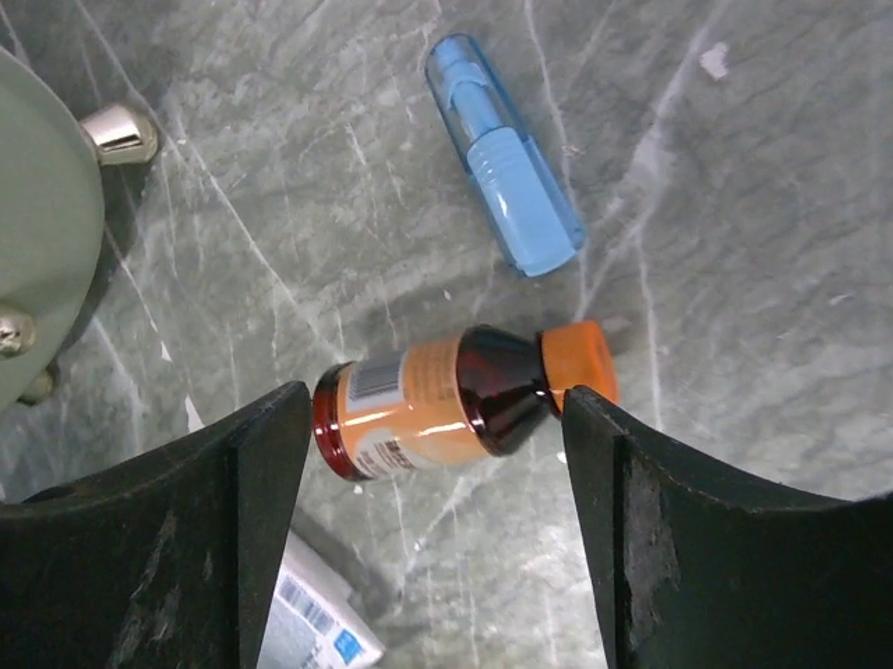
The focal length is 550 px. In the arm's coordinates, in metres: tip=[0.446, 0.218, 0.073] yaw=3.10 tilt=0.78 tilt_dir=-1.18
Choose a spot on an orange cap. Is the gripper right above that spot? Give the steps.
Orange cap: at (575, 349)
Spot straight below the gripper: (470, 375)
Error right in the picture ≈ 0.030 m
Error up in the picture ≈ 0.009 m
Picture right, in the arm's axes = (cos(yaw), sin(yaw)) = (cos(3.10), sin(3.10)) = (-0.999, 0.042)
Picture up, in the arm's axes = (-sin(yaw), cos(yaw)) = (-0.042, -0.999)
Move = error right × picture right + error up × picture up = 0.030 × (-0.999, 0.042) + 0.009 × (-0.042, -0.999) = (-0.030, -0.008) m
New position = tip + move = (0.446, 0.218) + (-0.030, -0.008) = (0.416, 0.210) m
Distance to move = √((-0.030)² + (-0.008)²) = 0.031 m
Lined up (within 0.02 m)? 0.031 ≥ 0.02, so no
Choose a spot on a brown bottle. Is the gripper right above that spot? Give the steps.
Brown bottle: at (444, 403)
Spot straight below the gripper: (470, 375)
Error right in the picture ≈ -0.007 m
Error up in the picture ≈ -0.009 m
Picture right, in the arm's axes = (cos(yaw), sin(yaw)) = (cos(3.10), sin(3.10)) = (-0.999, 0.042)
Picture up, in the arm's axes = (-sin(yaw), cos(yaw)) = (-0.042, -0.999)
Move = error right × picture right + error up × picture up = -0.007 × (-0.999, 0.042) + (-0.009) × (-0.042, -0.999) = (0.007, 0.009) m
New position = tip + move = (0.446, 0.218) + (0.007, 0.009) = (0.453, 0.227) m
Distance to move = √(0.007² + 0.009²) = 0.011 m
Lined up (within 0.02 m)? 0.011 < 0.02, so yes
